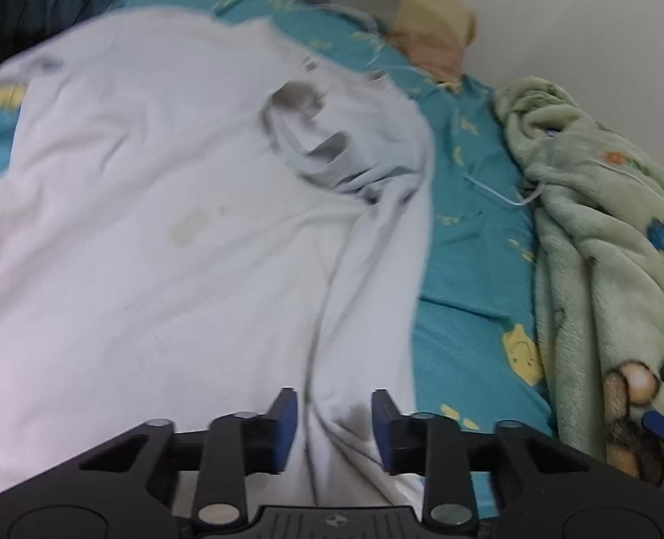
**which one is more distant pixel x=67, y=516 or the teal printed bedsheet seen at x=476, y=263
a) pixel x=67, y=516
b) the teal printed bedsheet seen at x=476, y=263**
b

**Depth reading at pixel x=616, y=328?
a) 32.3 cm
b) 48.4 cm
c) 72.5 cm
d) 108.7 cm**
a

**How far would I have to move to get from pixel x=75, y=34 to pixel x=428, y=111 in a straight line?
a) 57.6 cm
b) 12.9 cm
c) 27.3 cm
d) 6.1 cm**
a

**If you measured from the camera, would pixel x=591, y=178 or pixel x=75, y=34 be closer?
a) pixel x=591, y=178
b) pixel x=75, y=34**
b

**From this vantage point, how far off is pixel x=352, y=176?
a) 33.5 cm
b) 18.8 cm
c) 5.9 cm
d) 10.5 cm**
a

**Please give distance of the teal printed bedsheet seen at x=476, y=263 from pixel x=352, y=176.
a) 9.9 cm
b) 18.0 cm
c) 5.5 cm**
b

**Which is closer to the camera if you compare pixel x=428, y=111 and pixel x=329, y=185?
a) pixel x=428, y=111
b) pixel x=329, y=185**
b

